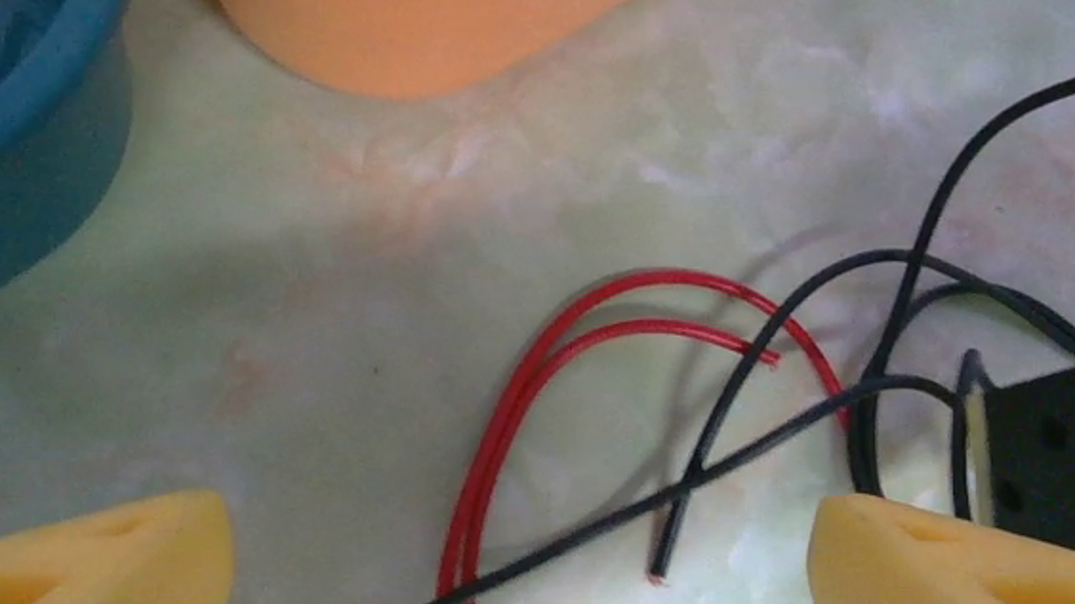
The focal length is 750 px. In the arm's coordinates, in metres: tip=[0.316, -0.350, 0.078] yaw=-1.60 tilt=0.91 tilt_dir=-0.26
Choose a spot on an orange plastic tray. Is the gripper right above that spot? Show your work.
Orange plastic tray: at (368, 12)
Going straight down, the gripper lands at: (435, 502)
Offset right in the picture ≈ -0.024 m
Offset up in the picture ≈ 0.076 m
Picture right, in the arm's axes = (cos(yaw), sin(yaw)) = (cos(-1.60), sin(-1.60)) = (-0.029, -1.000)
Picture up, in the arm's axes = (-sin(yaw), cos(yaw)) = (1.000, -0.029)
Move = offset right × picture right + offset up × picture up = -0.024 × (-0.029, -1.000) + 0.076 × (1.000, -0.029) = (0.077, 0.022) m
New position = tip + move = (0.316, -0.350) + (0.077, 0.022) = (0.393, -0.328) m
Distance to move = √(0.077² + 0.022²) = 0.080 m
Lined up (within 0.02 m)? 0.080 ≥ 0.02, so no
